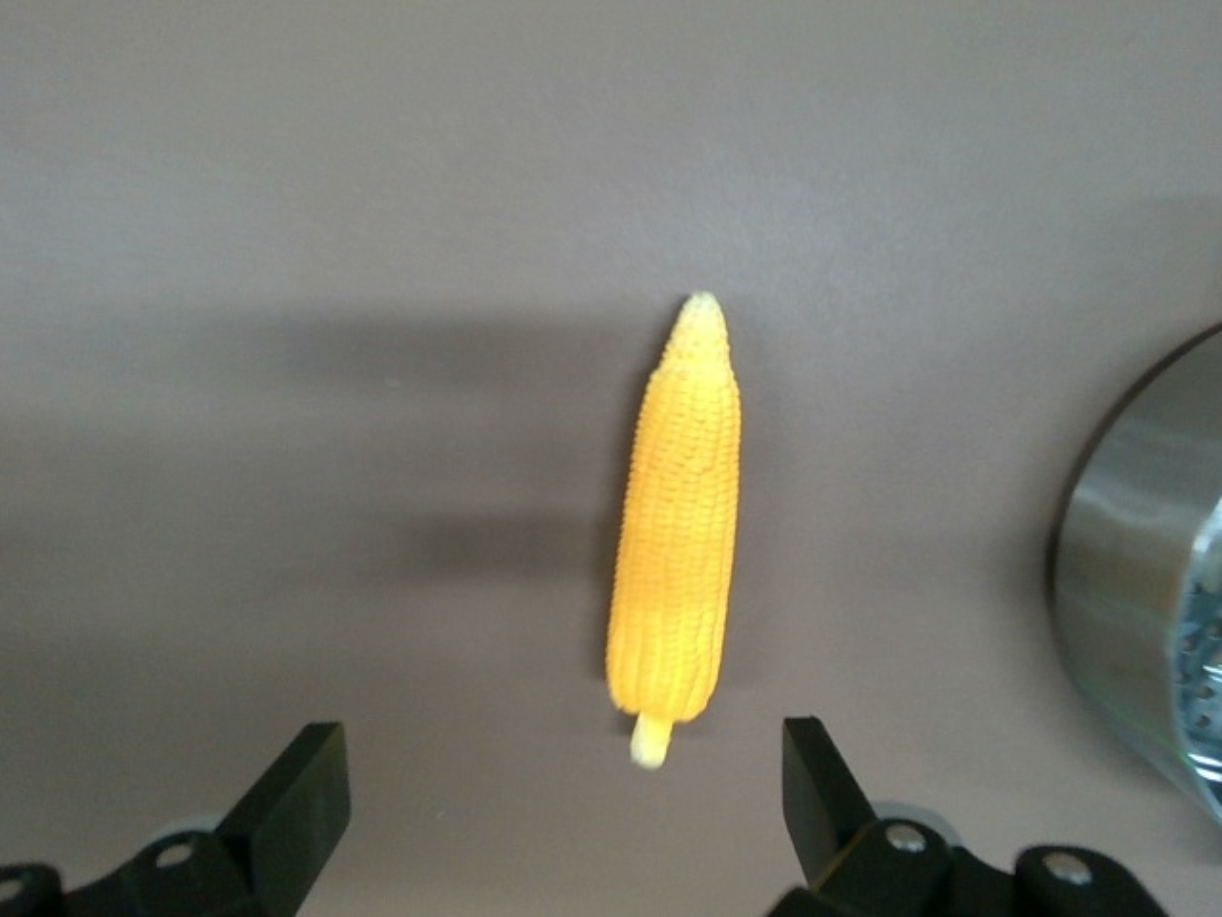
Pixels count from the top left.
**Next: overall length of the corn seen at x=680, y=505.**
201 millimetres.

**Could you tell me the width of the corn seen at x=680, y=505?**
44 millimetres.

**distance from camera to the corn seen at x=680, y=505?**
278 millimetres.

